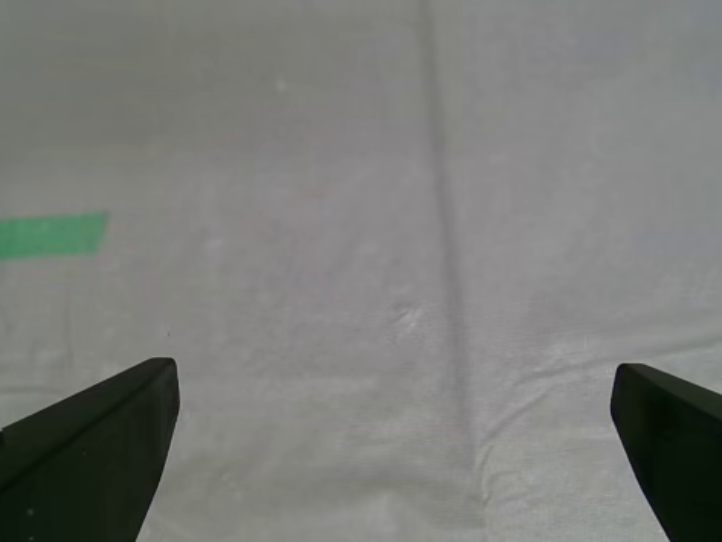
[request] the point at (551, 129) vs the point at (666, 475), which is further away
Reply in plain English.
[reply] The point at (551, 129), it's more distant.
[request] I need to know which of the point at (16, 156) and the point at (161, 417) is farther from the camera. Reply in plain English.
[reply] The point at (16, 156) is farther.
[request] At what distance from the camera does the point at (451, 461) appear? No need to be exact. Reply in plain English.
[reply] The depth is 28cm.
